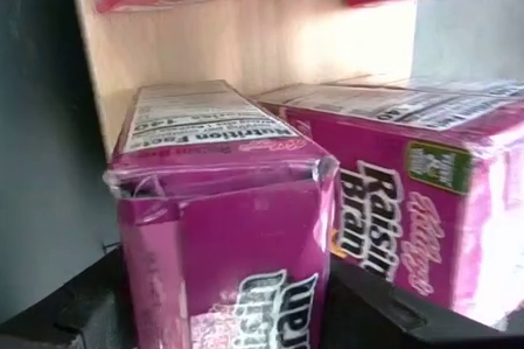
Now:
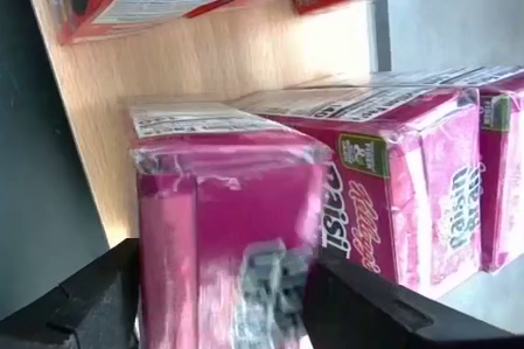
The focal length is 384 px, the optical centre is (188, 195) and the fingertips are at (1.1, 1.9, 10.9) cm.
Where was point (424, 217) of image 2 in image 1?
[496, 240]
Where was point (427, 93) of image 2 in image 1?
[509, 106]
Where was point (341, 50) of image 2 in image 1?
[386, 50]
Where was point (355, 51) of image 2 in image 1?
[400, 53]
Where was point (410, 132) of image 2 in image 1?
[497, 147]
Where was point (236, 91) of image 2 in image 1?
[274, 81]
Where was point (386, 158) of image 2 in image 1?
[468, 173]
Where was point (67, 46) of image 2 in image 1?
[106, 14]
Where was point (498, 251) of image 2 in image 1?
out of view
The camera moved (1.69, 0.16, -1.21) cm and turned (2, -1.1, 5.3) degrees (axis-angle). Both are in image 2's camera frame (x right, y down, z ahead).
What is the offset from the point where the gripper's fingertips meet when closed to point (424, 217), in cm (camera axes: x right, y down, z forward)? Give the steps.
In image 1: (496, 240)
Lens distortion: small
Corrected for the turn = (496, 240) rotated by (-2, 1.1, -5.3) degrees = (513, 225)
Shift in x = 513 − 424 = 89 px
Pixels from centre = 513 − 188 = 325 px
Depth = (focal length × move right − pixels from centre × move ahead) / shift = (384 × 1.69 − 325 × (-1.21)) / 89 = (648.96 − (-393.25)) / 89 = 1042.21 / 89 = 11.7 cm
Right of the camera = (x − centre x) × depth / focal length = (424 − 188) × 11.7 / 384 = 7.2 cm
Down from the camera = (y − centre y) × depth / focal length = (217 − 195) × 11.7 / 384 = 0.7 cm
From the fingertips = (right, down, depth) − fingertips = (7.2, 0.7, 11.7) − (1.1, 1.9, 10.9) = (6.1, -1.2, 0.8) cm
Is that point where the fingertips would close? no
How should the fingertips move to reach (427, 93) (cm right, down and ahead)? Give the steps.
In image 1: (509, 106)
Lens distortion: small
Corrected for the turn = (509, 106) rotated by (-2, 1.1, -5.3) degrees = (510, 89)
Shift in x = 510 − 427 = 83 px
Pixels from centre = 510 − 188 = 322 px
Depth = (focal length × move right − pixels from centre × move ahead) / shift = (384 × 1.69 − 322 × (-1.21)) / 83 = (648.96 − (-389.62)) / 83 = 1038.58 / 83 = 12.5 cm
Right of the camera = (x − centre x) × depth / focal length = (427 − 188) × 12.5 / 384 = 7.8 cm
Down from the camera = (y − centre y) × depth / focal length = (93 − 195) × 12.5 / 384 = -3.3 cm
From the fingertips = (right, down, depth) − fingertips = (7.8, -3.3, 12.5) − (1.1, 1.9, 10.9) = (6.7, -5.2, 1.6) cm
Is that point where the fingertips would close? no
